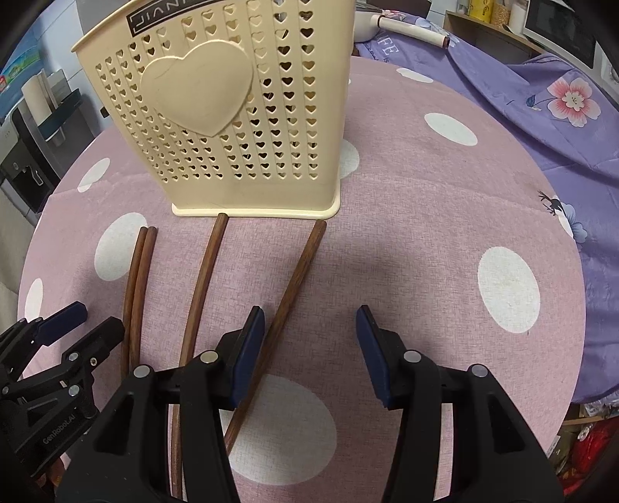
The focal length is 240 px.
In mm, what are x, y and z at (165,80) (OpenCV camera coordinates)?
(-64, -75, 71)

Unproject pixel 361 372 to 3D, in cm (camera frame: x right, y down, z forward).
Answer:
(2.7, 6.4, 11.2)

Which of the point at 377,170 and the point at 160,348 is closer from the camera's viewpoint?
the point at 160,348

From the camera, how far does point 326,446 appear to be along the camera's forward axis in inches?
3.60

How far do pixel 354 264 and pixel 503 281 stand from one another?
0.378 ft

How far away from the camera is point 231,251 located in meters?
0.15

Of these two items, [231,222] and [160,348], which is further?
[231,222]

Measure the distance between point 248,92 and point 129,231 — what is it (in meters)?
0.16

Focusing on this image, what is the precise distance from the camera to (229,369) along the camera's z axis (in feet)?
0.24

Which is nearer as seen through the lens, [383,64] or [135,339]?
[135,339]

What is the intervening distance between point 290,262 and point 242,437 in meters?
0.11

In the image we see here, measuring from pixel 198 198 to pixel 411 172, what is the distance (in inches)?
6.67

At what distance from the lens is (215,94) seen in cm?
8.2

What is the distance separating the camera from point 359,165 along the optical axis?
0.19 meters

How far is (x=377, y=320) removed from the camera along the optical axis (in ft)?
0.41

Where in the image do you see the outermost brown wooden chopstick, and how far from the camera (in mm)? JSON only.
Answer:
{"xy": [300, 279], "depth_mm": 137}

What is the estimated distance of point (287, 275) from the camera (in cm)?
14.1

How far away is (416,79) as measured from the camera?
0.31m
